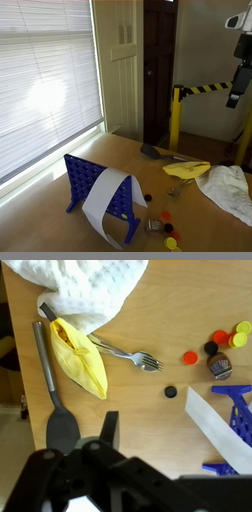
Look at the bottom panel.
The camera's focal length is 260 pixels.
Of the dark spatula at <63, 429> and the yellow banana-shaped pouch at <82, 359>, the one in front from the camera's view is the yellow banana-shaped pouch.
At its longest, the yellow banana-shaped pouch at <82, 359> measures roughly 20.7 cm.
The breadth of the yellow banana-shaped pouch at <82, 359> is about 9.1 cm.
